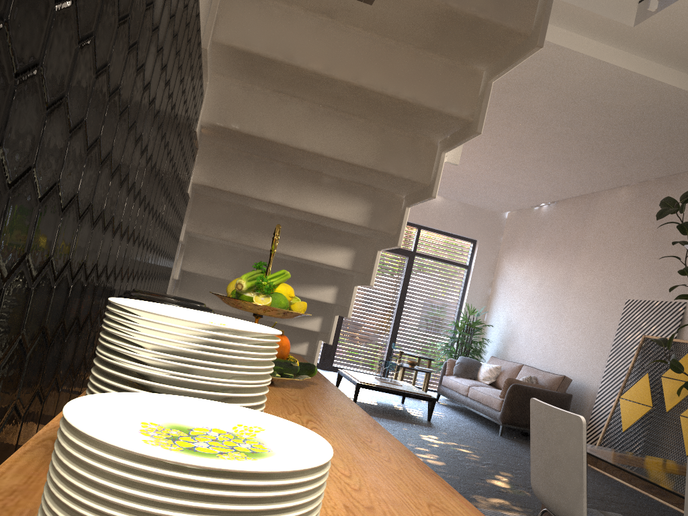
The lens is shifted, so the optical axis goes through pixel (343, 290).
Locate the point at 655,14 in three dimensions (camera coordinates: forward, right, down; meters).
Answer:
(4.05, 2.12, -1.88)

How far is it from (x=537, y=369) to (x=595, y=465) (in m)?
5.97

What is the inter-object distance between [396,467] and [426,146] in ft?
4.96

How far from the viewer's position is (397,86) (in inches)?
74.1

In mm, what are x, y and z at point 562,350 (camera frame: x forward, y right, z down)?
(8465, 3102, 849)

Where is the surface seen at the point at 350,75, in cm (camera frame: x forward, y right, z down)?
(185, 2, -67)

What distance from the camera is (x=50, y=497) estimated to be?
433mm

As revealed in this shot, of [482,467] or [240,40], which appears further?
[482,467]

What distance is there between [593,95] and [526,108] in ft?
2.41

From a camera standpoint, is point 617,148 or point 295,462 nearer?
point 295,462

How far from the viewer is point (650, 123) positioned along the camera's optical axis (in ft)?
18.1

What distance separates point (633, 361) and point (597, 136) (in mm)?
2618

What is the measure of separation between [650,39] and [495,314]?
6.69 m

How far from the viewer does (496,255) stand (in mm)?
11032

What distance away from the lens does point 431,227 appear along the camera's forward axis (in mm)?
10762

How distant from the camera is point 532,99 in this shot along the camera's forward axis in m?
5.55

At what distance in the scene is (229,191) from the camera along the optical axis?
7.72 feet

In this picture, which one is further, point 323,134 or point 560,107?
point 560,107

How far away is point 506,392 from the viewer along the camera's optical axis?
24.7 ft

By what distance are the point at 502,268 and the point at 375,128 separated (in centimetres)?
902

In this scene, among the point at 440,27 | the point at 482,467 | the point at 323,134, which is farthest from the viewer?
the point at 482,467

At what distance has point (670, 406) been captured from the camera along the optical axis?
19.9ft

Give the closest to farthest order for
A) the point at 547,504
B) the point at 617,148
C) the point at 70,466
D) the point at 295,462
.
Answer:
the point at 70,466 → the point at 295,462 → the point at 547,504 → the point at 617,148
